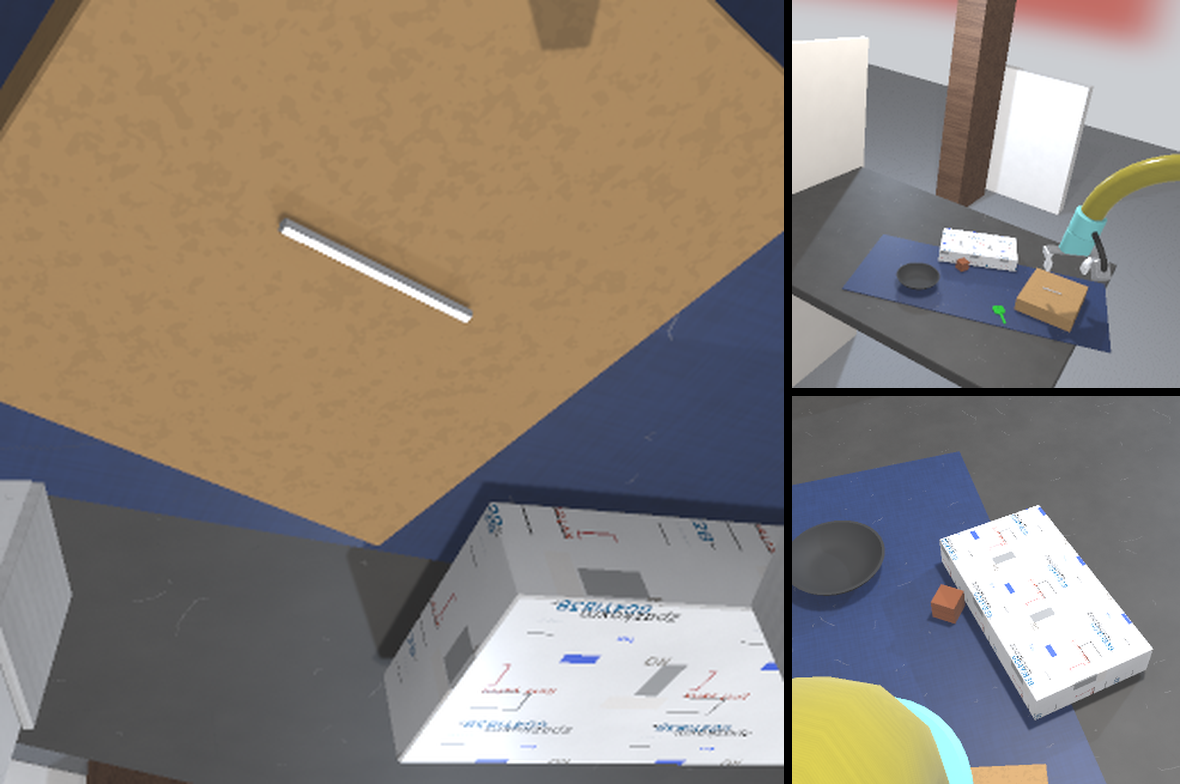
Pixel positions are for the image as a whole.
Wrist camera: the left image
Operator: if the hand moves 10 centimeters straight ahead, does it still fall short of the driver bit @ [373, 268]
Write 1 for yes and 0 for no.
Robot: 0
